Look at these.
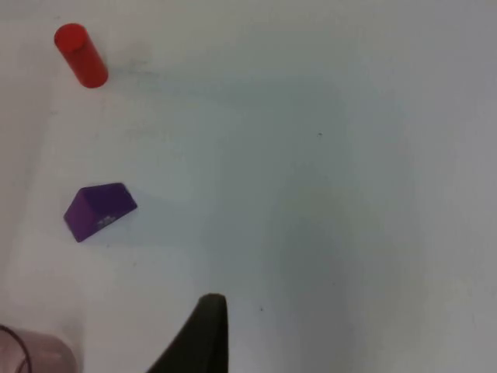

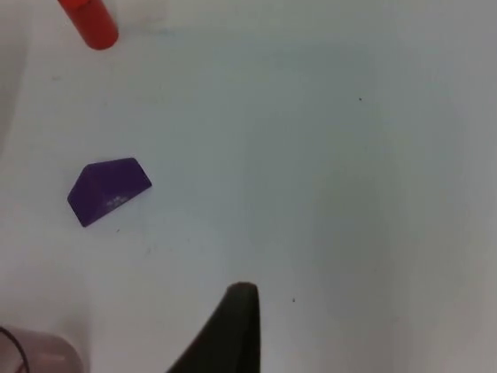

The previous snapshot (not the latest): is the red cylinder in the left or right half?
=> Left
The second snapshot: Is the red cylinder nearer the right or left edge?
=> Left
